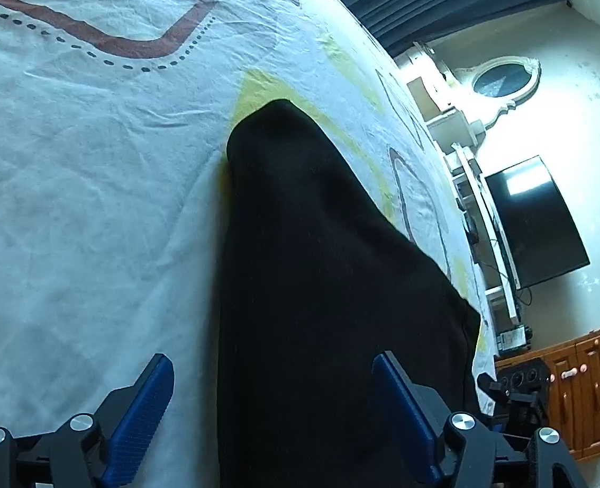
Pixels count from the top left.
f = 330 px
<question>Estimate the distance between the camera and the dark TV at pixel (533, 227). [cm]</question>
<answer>158.0</answer>
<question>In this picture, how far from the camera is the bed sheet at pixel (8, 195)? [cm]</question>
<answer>8.2</answer>
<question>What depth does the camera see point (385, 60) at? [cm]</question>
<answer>117.5</answer>
